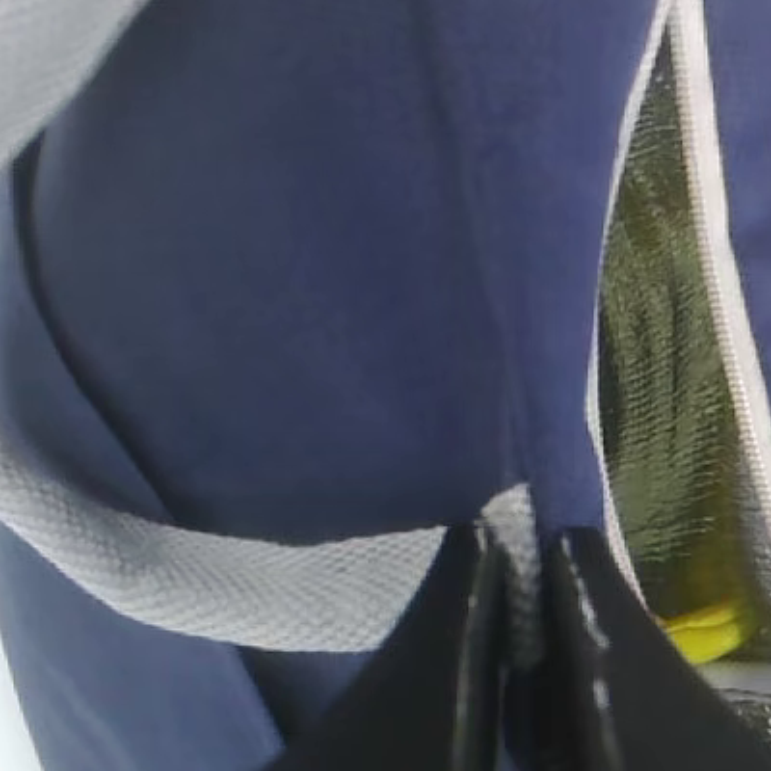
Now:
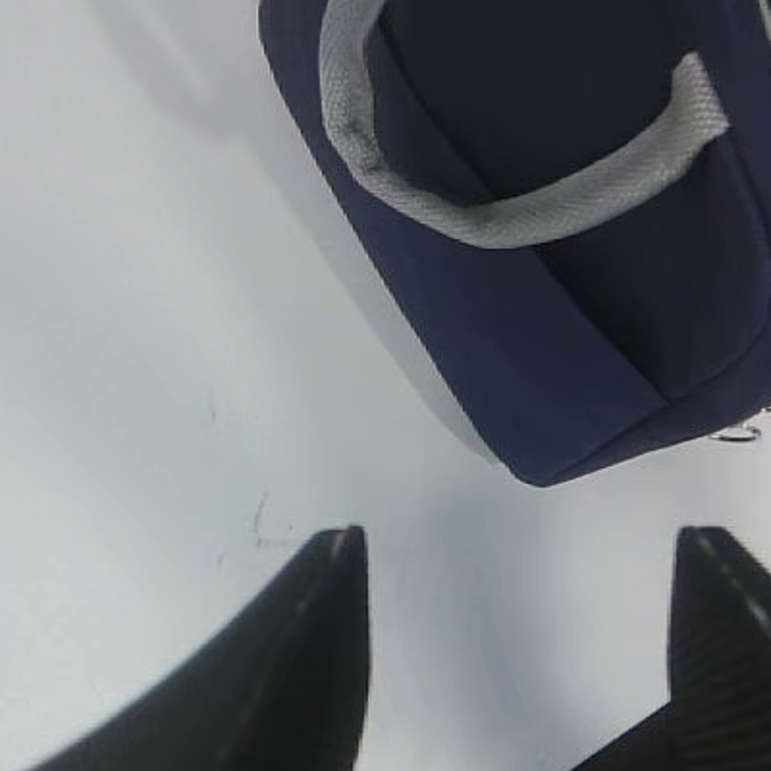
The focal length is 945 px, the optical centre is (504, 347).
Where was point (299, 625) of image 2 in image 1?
on the gripper
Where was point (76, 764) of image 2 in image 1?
on the gripper
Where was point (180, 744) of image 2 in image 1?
on the gripper
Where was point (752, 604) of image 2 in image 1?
on the gripper
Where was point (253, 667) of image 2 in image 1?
on the gripper
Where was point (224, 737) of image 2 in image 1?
on the gripper
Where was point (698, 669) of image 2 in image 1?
on the gripper
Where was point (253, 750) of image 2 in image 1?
on the gripper
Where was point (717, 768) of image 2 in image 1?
on the gripper
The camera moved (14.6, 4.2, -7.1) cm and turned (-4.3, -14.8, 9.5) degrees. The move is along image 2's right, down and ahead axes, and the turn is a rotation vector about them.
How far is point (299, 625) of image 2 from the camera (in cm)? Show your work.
In image 1: it moves with the camera, so can't triangulate
Depth ≈ 9.1 cm
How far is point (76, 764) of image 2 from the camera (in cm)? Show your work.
In image 1: it moves with the camera, so can't triangulate
Depth ≈ 7.0 cm
